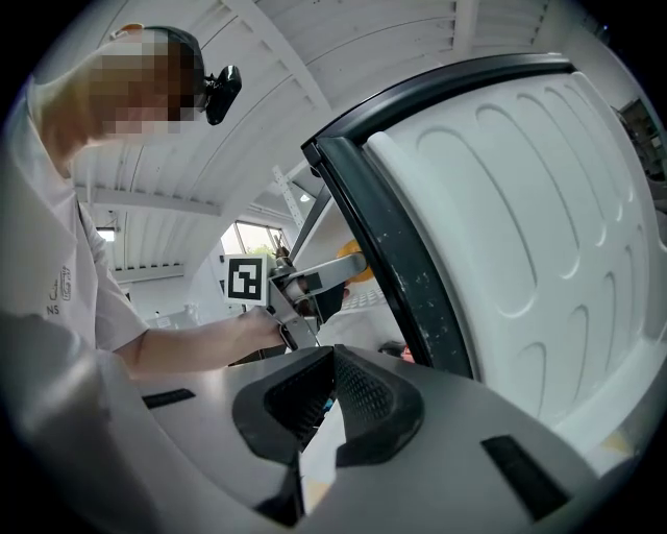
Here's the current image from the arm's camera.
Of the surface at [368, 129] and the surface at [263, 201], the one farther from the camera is the surface at [263, 201].
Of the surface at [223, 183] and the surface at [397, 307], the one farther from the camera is the surface at [223, 183].
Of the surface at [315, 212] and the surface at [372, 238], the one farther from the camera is the surface at [315, 212].
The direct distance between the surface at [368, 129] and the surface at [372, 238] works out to 3.2 inches.
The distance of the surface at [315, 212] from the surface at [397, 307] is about 7.0 inches.
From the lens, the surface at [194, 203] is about 59.7 inches away.
